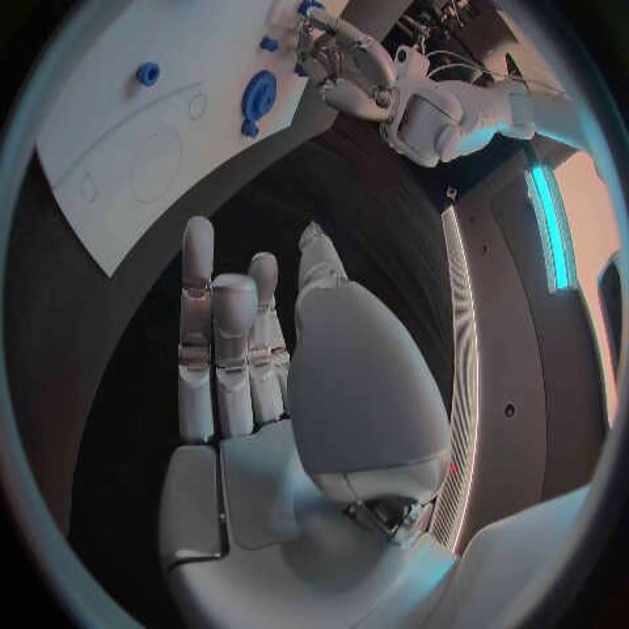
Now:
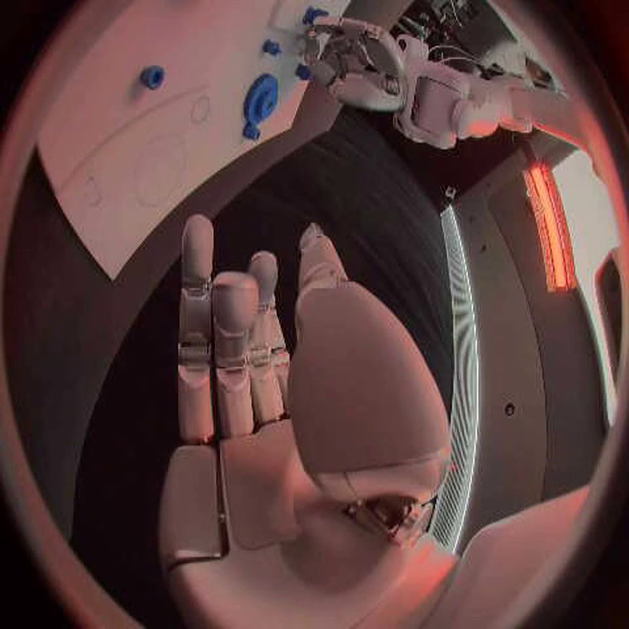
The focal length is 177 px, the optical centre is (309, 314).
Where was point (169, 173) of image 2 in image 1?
[166, 170]
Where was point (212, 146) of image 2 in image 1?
[210, 143]
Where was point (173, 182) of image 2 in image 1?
[171, 179]
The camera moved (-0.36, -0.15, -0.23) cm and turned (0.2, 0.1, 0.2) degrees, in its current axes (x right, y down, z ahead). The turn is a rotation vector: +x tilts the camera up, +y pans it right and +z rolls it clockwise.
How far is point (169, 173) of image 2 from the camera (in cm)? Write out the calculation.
Match in image 1: (166, 170)
Lens distortion: too large to triangulate
Depth by eye ≈ 12.7 cm
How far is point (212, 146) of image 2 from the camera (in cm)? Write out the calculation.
Match in image 1: (210, 143)
Lens distortion: too large to triangulate
Depth by eye ≈ 16.0 cm
